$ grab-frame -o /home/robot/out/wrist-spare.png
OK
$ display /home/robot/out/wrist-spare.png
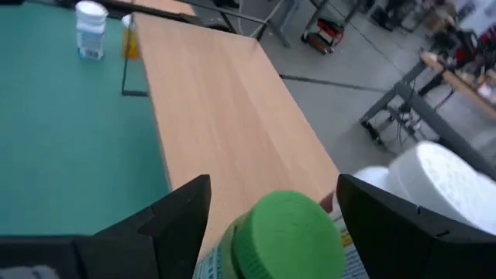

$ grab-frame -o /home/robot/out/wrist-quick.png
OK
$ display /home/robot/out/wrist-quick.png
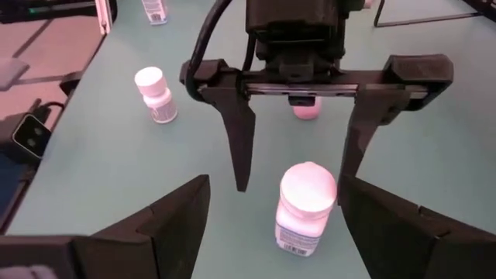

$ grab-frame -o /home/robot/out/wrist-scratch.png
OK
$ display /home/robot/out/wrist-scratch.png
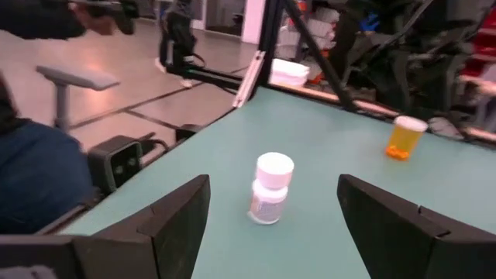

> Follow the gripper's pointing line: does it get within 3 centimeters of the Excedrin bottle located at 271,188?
no
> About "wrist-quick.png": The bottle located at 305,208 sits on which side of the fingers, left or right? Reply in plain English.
To grasp the bottle located at 305,208, the jaws have to slide right.
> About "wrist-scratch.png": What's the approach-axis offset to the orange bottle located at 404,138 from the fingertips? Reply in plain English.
The forward distance from the fingertips along the gripper's pointing direction to the orange bottle located at 404,138 is 29.0 centimeters.
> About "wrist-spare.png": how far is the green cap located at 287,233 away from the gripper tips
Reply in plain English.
Measured at the fingertips, my distance to the green cap located at 287,233 is 2.1 centimeters.
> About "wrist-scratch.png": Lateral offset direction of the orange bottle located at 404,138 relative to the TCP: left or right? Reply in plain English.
To line up with the orange bottle located at 404,138, the gripper must shift right.
